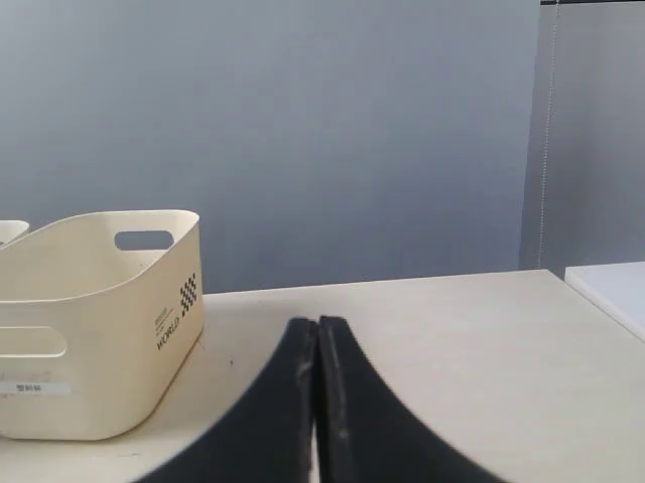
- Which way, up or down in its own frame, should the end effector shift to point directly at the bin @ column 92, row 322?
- down
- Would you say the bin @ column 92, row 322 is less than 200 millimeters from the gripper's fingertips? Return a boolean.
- false
